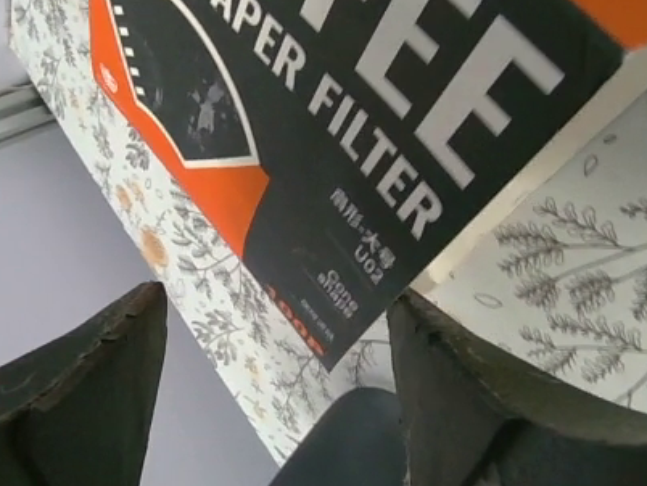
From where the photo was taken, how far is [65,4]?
0.34 meters

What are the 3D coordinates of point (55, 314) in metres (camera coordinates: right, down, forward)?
(-0.203, 0.054, 0.466)

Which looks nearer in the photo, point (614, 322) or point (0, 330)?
point (614, 322)

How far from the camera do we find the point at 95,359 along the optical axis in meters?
0.09

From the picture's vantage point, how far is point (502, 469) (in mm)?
73

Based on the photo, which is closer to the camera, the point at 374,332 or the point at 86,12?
the point at 374,332

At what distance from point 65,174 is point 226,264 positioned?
0.24 meters

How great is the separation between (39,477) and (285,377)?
0.28 metres

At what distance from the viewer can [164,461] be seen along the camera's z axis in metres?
0.47

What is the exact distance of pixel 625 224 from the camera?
16.0 centimetres

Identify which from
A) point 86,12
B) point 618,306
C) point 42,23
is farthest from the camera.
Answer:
point 42,23

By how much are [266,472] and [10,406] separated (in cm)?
45.4

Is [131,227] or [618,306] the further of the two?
[131,227]

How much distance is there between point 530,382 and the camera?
0.09 m

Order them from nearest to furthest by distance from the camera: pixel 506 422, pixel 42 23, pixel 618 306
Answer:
pixel 506 422, pixel 618 306, pixel 42 23

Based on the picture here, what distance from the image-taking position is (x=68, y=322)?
47.0 cm

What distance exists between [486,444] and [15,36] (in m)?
0.45

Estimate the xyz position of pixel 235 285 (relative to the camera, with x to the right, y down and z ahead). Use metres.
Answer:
(-0.048, 0.023, 0.340)

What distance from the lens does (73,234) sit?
1.613ft

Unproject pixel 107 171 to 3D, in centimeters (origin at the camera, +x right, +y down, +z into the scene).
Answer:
(-14.3, -4.7, 40.5)

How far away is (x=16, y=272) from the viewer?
46.3 centimetres

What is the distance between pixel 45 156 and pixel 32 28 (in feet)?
0.46

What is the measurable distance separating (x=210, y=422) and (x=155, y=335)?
0.38 m
